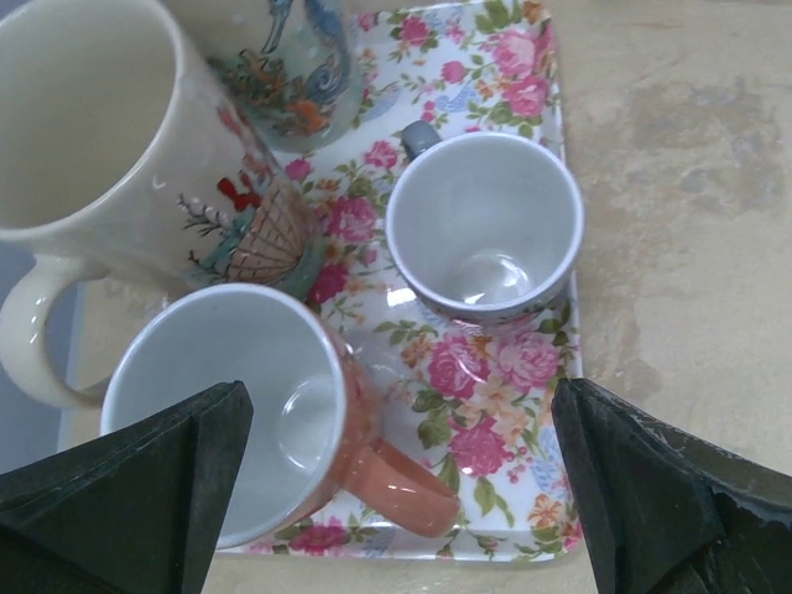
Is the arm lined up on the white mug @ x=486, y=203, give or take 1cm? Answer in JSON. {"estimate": false}
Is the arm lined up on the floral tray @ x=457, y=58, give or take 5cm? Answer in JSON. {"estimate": true}
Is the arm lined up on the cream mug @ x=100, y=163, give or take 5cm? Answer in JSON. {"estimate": false}
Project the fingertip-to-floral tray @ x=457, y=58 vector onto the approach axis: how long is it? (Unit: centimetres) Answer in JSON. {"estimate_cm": 23.4}
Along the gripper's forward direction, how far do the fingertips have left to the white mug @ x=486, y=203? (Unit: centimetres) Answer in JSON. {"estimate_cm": 10.2}
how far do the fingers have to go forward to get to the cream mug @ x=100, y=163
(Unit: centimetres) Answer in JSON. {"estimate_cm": 9.8}
